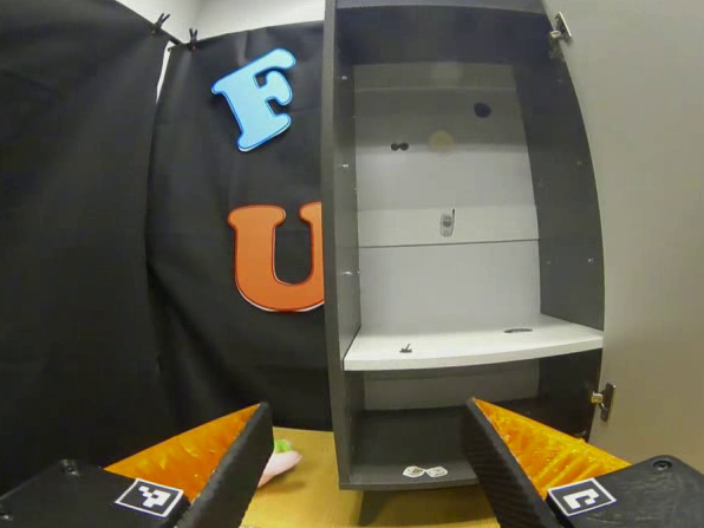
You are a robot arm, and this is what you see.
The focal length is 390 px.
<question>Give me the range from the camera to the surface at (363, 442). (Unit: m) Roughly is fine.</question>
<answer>Approx. 0.54m</answer>
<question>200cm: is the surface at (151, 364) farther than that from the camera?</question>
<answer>No</answer>
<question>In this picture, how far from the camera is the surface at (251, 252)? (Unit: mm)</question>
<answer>Approx. 908mm</answer>
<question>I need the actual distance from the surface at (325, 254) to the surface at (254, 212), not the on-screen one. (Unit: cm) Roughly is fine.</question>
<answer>Approx. 56cm</answer>
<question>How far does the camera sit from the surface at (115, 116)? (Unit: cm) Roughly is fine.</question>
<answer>Approx. 78cm</answer>
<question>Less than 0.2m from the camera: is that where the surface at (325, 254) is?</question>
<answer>No</answer>
